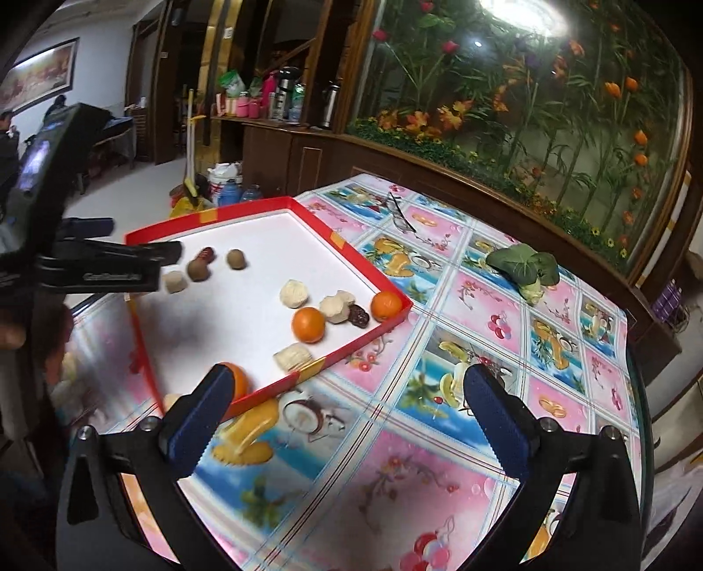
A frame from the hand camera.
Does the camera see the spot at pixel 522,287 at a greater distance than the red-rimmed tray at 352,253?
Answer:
yes
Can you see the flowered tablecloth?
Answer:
yes
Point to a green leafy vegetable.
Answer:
525,268
